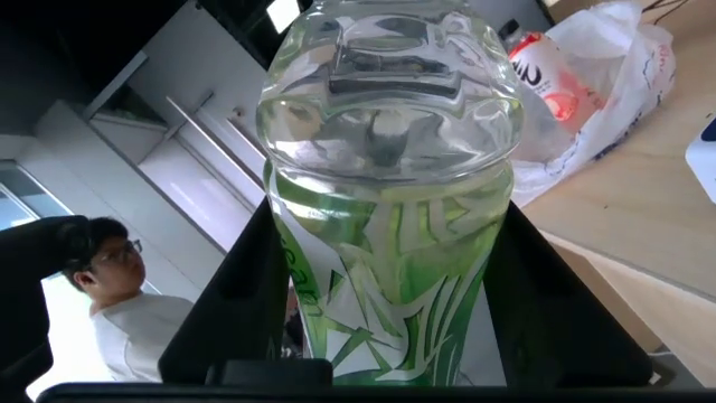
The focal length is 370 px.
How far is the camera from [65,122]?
2228mm

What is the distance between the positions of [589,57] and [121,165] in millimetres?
2539

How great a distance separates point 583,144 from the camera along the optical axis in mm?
468

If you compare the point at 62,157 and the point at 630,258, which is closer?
the point at 630,258

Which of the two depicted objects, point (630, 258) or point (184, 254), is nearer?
point (630, 258)

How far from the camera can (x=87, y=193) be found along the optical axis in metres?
2.276

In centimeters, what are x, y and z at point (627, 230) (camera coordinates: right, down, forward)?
(25.9, 2.7, 34.9)

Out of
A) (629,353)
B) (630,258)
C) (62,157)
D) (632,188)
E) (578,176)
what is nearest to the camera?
(629,353)

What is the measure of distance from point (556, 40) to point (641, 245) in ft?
1.218

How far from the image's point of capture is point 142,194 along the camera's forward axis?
2.333 meters

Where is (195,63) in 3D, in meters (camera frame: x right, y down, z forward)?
(-1.272, -1.089, 2.843)

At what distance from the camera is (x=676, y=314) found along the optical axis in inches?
11.86

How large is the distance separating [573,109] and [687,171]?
0.759 ft

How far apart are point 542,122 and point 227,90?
2.726 m

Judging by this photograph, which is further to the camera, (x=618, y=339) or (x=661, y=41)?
(x=661, y=41)

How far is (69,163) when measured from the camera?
2246mm

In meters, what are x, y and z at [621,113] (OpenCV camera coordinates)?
(0.324, -0.109, 0.446)

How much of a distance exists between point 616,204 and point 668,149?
0.263 feet

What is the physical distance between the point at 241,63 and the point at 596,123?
9.396 feet

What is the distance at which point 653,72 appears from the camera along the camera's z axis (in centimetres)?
43.1

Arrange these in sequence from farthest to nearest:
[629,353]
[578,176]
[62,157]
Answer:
1. [62,157]
2. [578,176]
3. [629,353]

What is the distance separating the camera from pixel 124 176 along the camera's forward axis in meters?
2.312

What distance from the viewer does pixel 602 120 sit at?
1.486 feet
